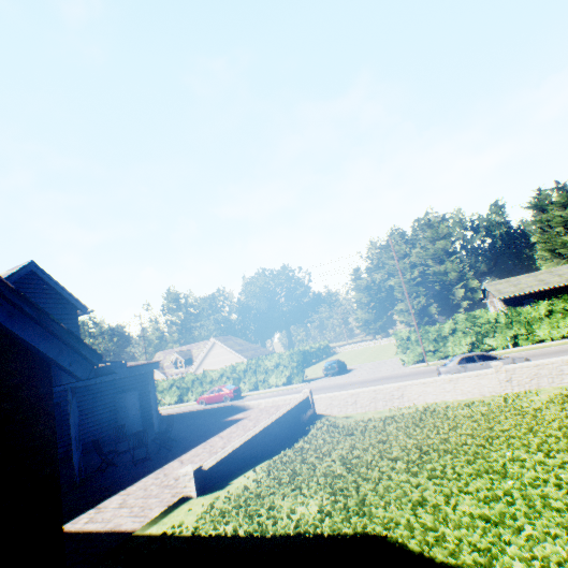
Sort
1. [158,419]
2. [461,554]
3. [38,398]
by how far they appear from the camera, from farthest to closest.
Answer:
[158,419] → [461,554] → [38,398]

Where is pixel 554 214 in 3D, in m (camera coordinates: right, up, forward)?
(58.41, 15.17, 77.35)

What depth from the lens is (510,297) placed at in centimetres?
4375

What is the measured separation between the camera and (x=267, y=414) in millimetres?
16168

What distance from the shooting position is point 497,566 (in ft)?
14.0

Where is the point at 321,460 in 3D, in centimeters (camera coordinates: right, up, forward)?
(100, -481, 960)

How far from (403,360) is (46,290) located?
2983cm

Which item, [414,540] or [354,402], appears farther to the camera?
[354,402]

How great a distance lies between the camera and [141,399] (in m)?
20.4

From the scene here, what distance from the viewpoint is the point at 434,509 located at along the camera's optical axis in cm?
587

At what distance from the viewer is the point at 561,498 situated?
17.7 feet

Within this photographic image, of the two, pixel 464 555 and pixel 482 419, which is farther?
pixel 482 419

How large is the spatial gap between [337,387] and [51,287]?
22.8 m

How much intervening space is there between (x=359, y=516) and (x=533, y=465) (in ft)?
11.2

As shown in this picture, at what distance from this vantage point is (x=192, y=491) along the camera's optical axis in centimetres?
856

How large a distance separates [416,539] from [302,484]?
3292 millimetres

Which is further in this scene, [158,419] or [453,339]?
[453,339]

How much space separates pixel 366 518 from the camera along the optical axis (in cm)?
596

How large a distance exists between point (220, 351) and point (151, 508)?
4520 centimetres

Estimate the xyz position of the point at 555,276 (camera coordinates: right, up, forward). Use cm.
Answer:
(3293, 94, 4368)

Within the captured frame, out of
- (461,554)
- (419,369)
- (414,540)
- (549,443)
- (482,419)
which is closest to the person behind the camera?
(461,554)

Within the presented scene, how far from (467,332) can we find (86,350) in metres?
34.3

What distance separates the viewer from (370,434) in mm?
12670
